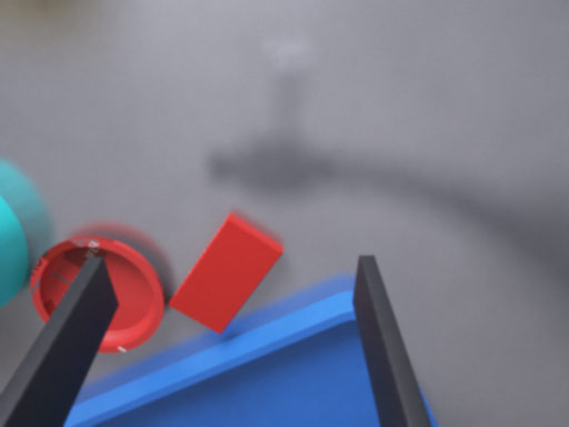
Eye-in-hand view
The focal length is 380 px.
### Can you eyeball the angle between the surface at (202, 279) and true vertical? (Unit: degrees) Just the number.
90

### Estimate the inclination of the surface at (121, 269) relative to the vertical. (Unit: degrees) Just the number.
90

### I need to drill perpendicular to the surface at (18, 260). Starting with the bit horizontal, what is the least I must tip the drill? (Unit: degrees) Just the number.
0

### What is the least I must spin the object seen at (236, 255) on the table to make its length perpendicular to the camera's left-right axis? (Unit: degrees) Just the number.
32

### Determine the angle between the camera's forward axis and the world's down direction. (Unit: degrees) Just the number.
20

